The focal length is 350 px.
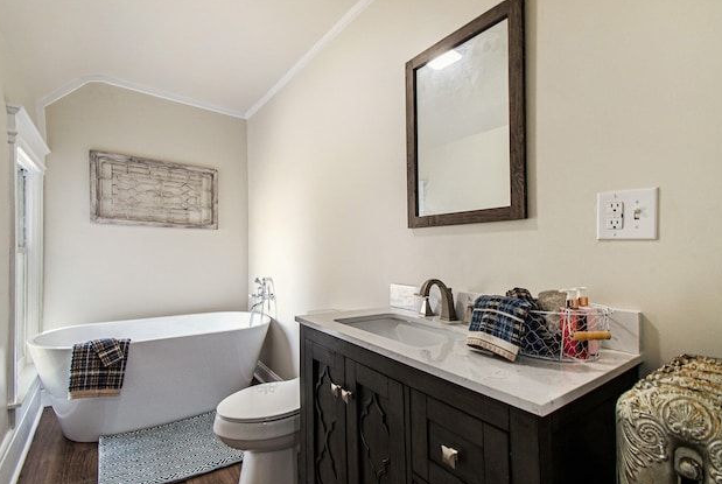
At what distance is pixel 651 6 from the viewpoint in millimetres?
940

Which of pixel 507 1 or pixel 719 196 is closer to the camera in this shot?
pixel 719 196

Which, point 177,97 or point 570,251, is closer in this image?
point 570,251

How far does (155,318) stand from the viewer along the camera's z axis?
3.04 m

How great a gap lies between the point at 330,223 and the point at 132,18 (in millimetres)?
1667

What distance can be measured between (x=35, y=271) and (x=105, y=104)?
4.74ft

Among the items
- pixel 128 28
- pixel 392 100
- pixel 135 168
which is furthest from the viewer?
pixel 135 168

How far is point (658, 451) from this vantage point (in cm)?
59

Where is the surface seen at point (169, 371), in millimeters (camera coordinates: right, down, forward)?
(-1290, 873, 2377)

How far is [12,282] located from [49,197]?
114cm

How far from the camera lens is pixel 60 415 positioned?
7.11 feet

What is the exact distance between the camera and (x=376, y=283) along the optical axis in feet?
6.21

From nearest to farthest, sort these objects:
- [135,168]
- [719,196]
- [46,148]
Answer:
[719,196], [46,148], [135,168]

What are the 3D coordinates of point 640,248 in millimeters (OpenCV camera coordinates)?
(758, 19, 960)

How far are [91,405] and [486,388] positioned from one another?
97.6 inches

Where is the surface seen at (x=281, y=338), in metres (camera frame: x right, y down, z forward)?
(-0.65, 0.79, 2.89)

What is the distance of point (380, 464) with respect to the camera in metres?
1.03

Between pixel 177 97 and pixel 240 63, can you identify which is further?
pixel 177 97

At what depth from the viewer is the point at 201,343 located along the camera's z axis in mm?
2478

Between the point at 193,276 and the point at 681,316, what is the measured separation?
11.4 feet

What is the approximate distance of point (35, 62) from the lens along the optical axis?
218 cm

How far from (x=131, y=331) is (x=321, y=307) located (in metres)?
1.76

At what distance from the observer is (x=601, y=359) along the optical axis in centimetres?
91
